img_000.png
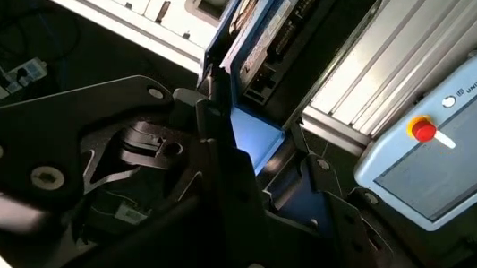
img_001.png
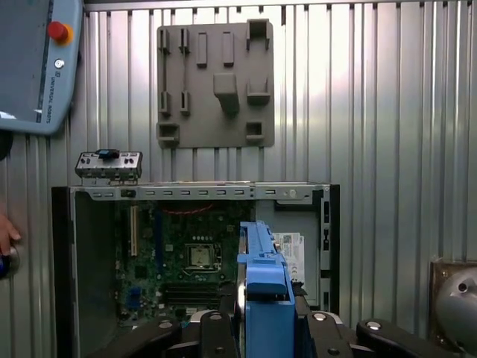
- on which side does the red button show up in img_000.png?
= right
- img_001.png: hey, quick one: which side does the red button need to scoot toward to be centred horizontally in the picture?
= right
